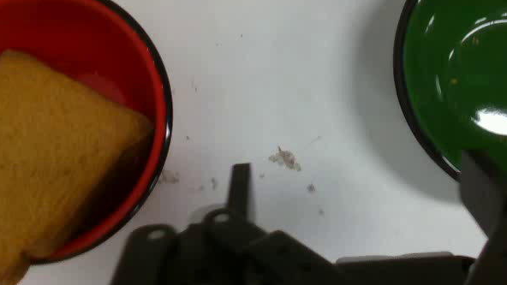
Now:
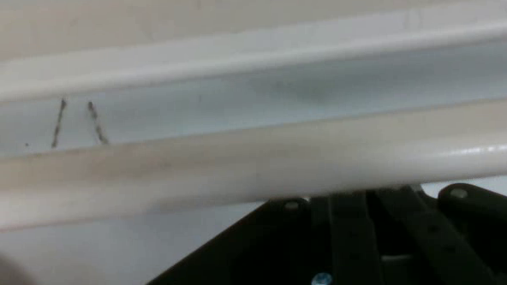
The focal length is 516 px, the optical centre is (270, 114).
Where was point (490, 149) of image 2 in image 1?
out of view
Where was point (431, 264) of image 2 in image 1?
on the gripper
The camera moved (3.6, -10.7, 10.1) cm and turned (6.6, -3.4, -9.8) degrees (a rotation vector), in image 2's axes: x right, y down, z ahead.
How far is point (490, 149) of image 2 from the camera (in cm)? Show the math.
Same point in image 1: out of view, so can't triangulate
Estimated depth ≈ 13.4 cm
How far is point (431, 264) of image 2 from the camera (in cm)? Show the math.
Same point in image 1: it moves with the camera, so can't triangulate
Estimated depth ≈ 10.3 cm
